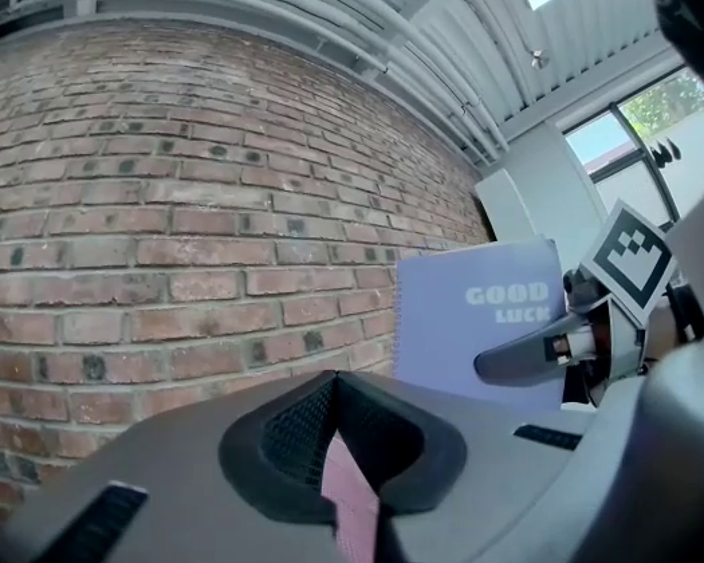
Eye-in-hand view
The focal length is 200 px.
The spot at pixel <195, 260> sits 11 inches from the camera.
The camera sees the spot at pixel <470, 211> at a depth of 48 inches.
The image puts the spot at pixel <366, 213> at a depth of 22 inches.
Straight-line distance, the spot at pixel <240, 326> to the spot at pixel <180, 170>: 13 inches.
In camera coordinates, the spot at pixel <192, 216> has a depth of 11 inches.
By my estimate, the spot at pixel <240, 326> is 12 inches from the camera.
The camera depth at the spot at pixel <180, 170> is 11 inches.
